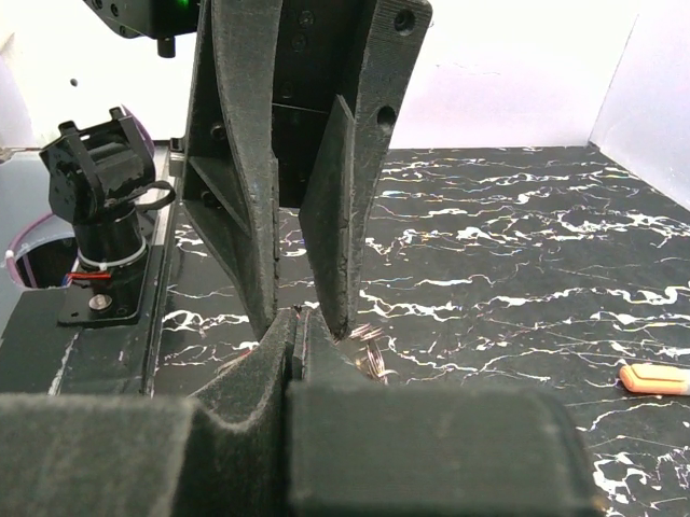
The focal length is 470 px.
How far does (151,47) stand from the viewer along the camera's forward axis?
0.639m

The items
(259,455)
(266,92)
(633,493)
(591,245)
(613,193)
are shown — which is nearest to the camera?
(259,455)

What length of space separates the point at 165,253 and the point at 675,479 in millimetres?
485

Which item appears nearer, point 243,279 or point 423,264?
point 243,279

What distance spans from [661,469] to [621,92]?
2.256ft

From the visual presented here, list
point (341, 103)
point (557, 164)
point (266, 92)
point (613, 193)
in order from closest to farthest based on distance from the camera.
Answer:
point (266, 92) → point (341, 103) → point (613, 193) → point (557, 164)

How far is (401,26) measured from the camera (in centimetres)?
16.1

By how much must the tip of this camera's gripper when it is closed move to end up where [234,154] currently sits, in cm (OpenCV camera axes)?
(-2.1, -5.3, 0.1)

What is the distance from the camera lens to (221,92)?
144 mm

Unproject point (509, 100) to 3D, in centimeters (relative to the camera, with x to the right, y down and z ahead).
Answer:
(27.8, -26.8, 80.7)

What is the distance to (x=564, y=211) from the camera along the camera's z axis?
0.648 meters

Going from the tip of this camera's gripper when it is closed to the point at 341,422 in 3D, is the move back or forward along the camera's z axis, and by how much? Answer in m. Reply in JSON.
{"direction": "back", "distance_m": 0.116}

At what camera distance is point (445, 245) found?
55.9 cm

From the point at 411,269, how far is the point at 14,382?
37.8 centimetres

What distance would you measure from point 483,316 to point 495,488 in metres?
0.449

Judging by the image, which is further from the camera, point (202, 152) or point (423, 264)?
point (423, 264)

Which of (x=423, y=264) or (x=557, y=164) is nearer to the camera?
(x=423, y=264)

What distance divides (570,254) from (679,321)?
12.8 cm

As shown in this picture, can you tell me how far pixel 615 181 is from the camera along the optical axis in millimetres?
744

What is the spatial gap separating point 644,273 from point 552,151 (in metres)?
0.345

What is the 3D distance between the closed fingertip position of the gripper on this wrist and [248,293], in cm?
2.5

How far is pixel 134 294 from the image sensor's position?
0.435 meters

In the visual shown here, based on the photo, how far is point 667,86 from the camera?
732 millimetres

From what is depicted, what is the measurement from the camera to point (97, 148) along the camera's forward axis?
1.278 ft

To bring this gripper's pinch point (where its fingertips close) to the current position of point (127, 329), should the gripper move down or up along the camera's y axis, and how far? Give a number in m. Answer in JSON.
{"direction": "down", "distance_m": 0.045}

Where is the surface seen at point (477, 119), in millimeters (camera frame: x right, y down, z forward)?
(225, -239, 813)

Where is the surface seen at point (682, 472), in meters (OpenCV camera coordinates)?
(0.241, 0.153, 0.341)
